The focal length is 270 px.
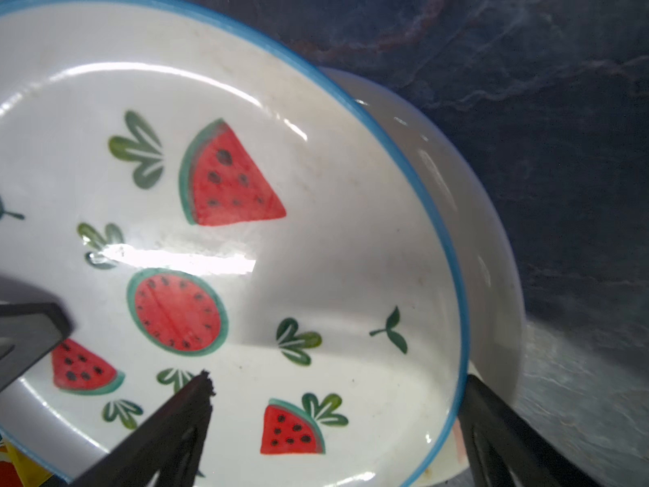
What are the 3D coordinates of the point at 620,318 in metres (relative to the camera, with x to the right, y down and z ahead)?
(0.111, 0.026, 0.099)

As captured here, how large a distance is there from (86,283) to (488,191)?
0.543ft

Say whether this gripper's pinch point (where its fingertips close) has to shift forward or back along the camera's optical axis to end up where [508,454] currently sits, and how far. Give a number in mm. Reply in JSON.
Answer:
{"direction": "back", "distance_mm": 32}

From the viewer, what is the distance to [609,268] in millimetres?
97

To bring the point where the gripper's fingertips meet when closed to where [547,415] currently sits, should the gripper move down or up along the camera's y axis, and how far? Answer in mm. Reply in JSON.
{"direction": "down", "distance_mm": 25}

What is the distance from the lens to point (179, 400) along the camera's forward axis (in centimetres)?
8.4

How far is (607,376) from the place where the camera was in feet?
0.35

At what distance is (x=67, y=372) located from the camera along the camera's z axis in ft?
0.43

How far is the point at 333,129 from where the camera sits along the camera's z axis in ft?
0.25

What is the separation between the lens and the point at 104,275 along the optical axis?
4.30 inches

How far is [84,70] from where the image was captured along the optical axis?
0.260ft

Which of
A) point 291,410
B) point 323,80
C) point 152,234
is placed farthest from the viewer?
point 291,410

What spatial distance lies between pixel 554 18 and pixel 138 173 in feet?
0.48

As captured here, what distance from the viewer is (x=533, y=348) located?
118 mm

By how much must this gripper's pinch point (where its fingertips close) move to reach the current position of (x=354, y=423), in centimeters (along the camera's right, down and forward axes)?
(1.1, 2.2, 1.9)

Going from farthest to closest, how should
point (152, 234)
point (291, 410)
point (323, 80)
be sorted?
point (291, 410) → point (152, 234) → point (323, 80)

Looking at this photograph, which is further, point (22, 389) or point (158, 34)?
point (22, 389)

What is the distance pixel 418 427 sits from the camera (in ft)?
0.34

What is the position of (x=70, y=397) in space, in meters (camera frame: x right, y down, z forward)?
(-0.120, 0.068, 0.136)

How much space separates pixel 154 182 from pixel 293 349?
75 mm

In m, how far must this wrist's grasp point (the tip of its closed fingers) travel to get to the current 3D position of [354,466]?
0.05

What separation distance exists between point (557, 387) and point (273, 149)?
0.15 meters

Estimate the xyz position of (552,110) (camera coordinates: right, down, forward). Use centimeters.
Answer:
(8.1, -4.4, 9.3)

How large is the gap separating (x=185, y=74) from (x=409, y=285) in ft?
0.29

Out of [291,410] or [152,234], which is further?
[291,410]

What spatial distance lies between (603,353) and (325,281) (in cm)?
11.3

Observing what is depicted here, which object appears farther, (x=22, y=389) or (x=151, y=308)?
(x=22, y=389)
